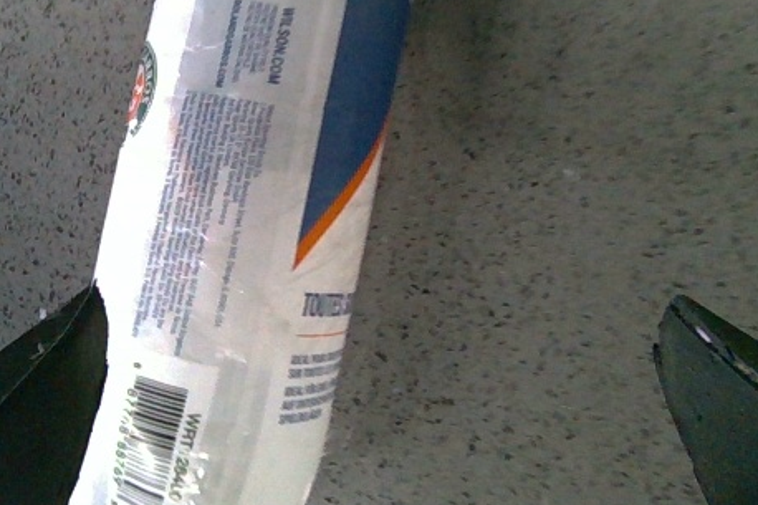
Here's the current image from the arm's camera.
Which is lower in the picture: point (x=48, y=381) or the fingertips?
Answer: Point (x=48, y=381) is lower in the picture.
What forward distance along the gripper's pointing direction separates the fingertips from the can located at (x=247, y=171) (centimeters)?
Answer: Estimated 5.8 cm.
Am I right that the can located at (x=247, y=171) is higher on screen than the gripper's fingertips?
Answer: Yes.
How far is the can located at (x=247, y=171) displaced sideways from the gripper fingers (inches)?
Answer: Something like 1.0 in left.
